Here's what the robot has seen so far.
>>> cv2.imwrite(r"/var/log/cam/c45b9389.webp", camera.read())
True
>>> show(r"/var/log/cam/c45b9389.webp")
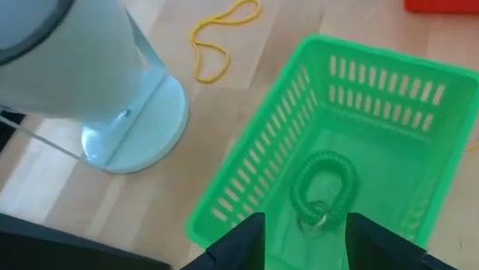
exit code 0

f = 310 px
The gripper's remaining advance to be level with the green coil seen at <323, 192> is 4.0 in.
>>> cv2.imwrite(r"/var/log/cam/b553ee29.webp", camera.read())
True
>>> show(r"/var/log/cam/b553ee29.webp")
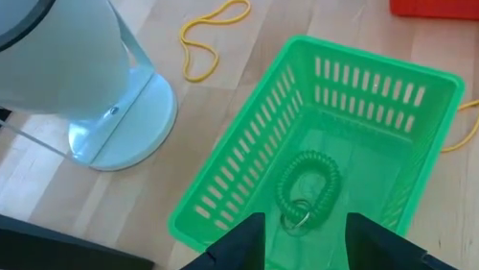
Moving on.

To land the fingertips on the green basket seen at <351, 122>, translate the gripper 1.8 in to the right, 0.4 in up and 5.5 in forward.
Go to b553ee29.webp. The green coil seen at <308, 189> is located 4.3 in from the end effector's fingertips.
